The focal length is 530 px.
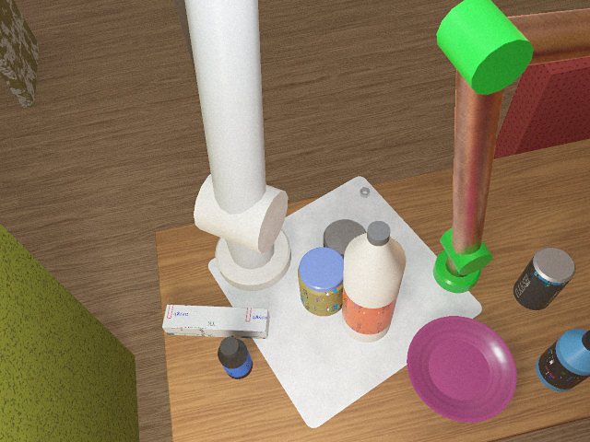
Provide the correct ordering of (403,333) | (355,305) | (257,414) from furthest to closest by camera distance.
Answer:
(403,333), (257,414), (355,305)

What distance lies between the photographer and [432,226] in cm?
104.6

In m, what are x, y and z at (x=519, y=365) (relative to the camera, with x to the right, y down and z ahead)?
(0.379, 0.244, 0.893)

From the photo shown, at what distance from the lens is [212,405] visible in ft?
2.92

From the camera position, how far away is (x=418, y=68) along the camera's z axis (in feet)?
7.29

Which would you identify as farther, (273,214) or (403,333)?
(403,333)

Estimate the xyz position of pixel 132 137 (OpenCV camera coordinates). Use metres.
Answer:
(-0.651, -0.334, 2.115)

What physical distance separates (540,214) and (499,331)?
272 millimetres

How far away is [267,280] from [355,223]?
0.20 metres

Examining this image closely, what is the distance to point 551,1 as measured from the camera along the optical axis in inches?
94.49

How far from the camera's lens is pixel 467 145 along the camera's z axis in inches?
24.04

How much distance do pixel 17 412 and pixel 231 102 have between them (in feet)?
2.14

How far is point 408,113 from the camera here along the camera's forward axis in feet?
6.87

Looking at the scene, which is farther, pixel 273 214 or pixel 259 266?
pixel 259 266

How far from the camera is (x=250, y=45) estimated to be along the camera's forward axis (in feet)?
2.06

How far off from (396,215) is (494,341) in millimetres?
304

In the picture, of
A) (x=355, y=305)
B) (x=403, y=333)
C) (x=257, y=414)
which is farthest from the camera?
(x=403, y=333)

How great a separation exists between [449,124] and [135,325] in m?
1.36

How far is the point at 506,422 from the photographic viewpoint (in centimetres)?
84.7

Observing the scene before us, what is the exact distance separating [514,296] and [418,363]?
22.3 centimetres

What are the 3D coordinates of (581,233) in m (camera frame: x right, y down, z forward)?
(0.552, 0.024, 1.018)

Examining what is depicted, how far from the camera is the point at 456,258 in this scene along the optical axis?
2.902 feet
